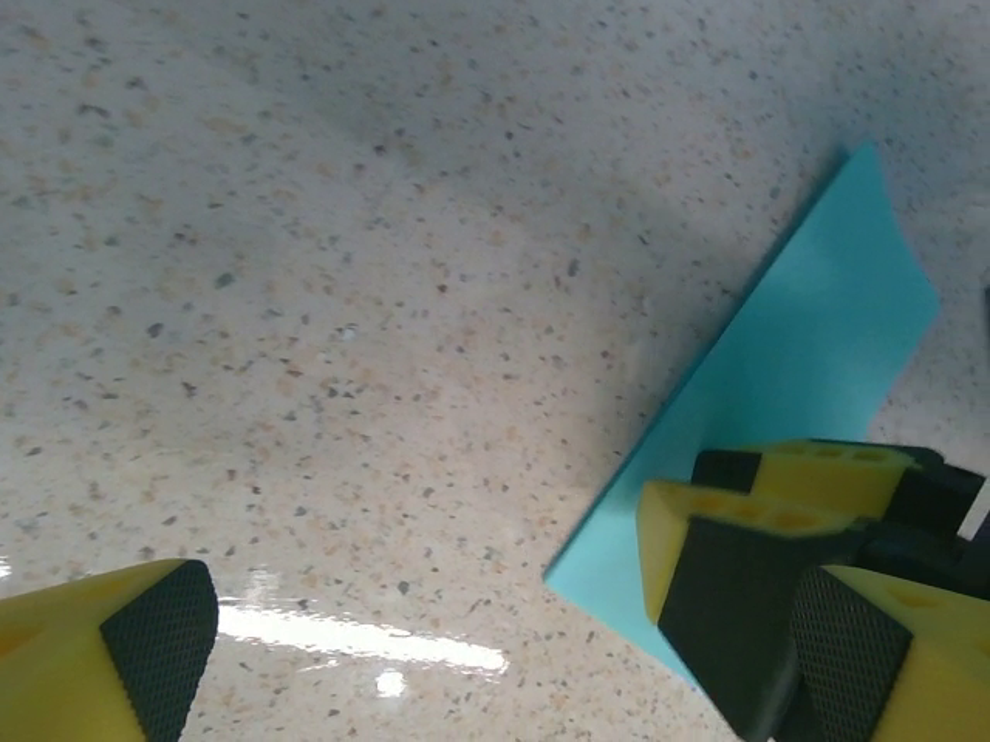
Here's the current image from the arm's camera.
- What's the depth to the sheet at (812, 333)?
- Approximately 22.7 centimetres
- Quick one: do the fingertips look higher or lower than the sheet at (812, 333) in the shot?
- Lower
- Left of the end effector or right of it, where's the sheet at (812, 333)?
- Right
